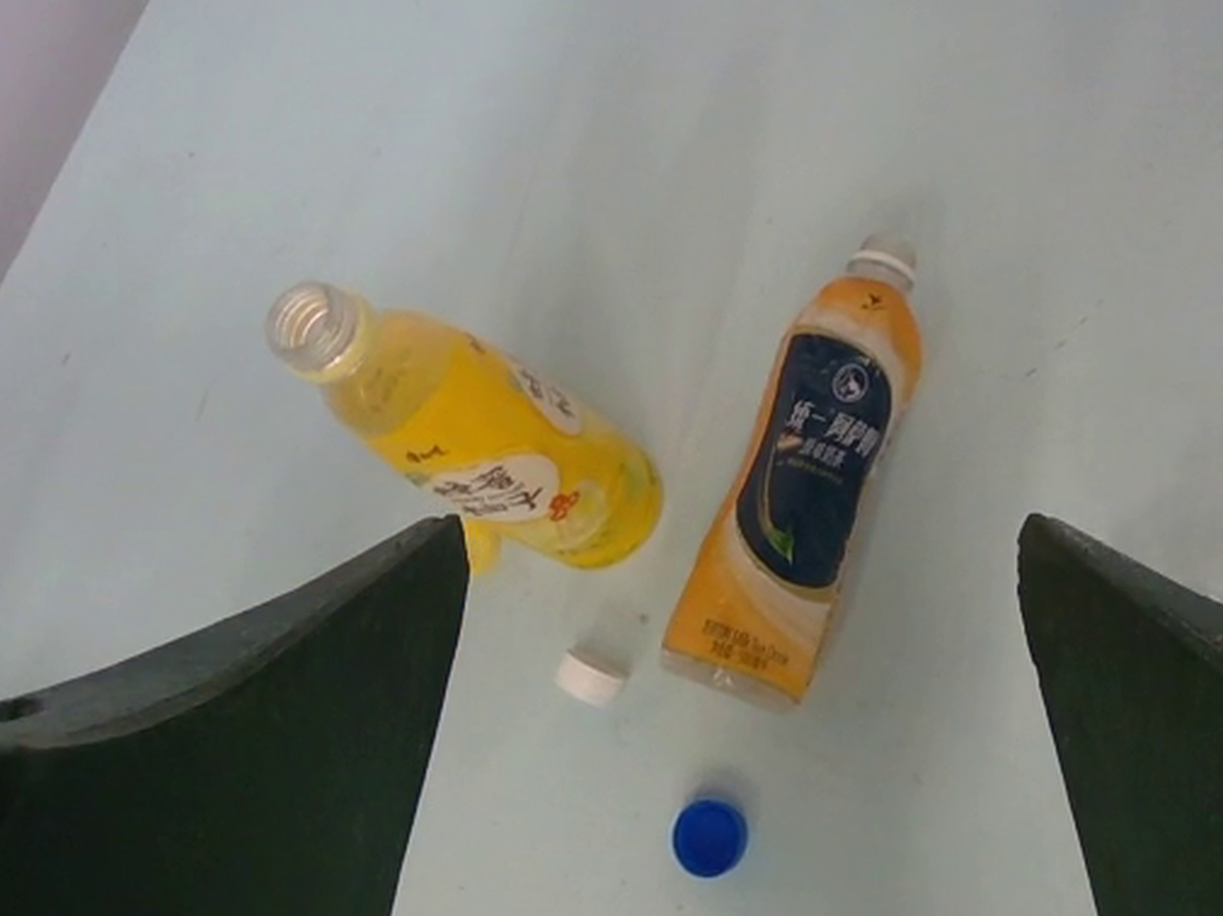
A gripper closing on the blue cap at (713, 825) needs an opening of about 3.3 centimeters.
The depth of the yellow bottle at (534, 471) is 36.4 centimeters.
